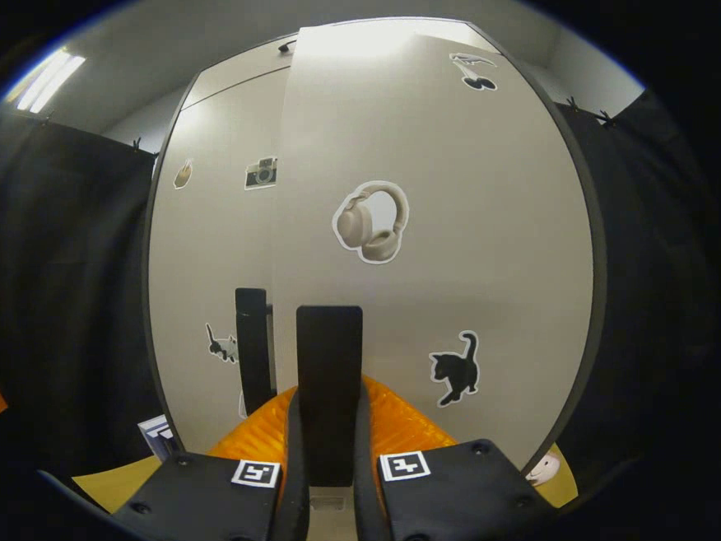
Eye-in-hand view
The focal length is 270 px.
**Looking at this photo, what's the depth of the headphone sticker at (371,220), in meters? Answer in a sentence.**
The depth of the headphone sticker at (371,220) is 0.171 meters.

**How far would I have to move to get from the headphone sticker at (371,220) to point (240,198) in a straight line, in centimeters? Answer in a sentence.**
The distance from the headphone sticker at (371,220) to point (240,198) is 18.0 centimeters.

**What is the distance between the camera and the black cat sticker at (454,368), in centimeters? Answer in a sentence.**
The depth of the black cat sticker at (454,368) is 16.0 centimeters.

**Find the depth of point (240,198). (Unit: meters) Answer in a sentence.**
In camera coordinates, point (240,198) has a depth of 0.267 meters.

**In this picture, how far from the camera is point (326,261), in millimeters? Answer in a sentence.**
The range from the camera to point (326,261) is 174 millimeters.

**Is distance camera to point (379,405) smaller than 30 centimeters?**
Yes.

